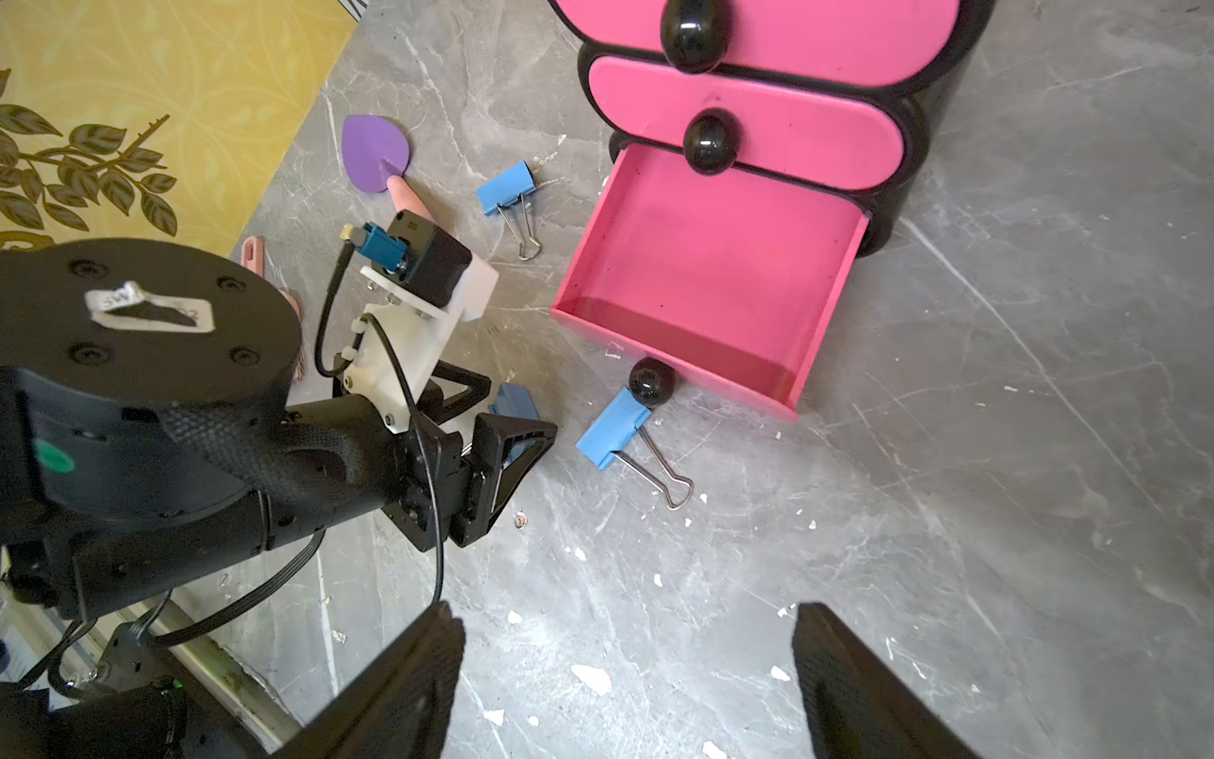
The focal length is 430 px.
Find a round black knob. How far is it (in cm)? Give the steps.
Position in the image: (651, 381)
Endpoints: (631, 372), (672, 394)
Size in pixels = √((672 - 631)² + (394 - 372)²) = 47 px
Physical size ≈ 2.9 cm
Depth = focal length · physical size / size in pixels = 430 · 2.9 / 47 = 26.5 cm
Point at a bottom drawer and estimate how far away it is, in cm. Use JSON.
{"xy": [705, 275], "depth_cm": 30.4}
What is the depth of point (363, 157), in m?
0.459
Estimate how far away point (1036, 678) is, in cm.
20.9
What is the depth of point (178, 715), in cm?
32.4
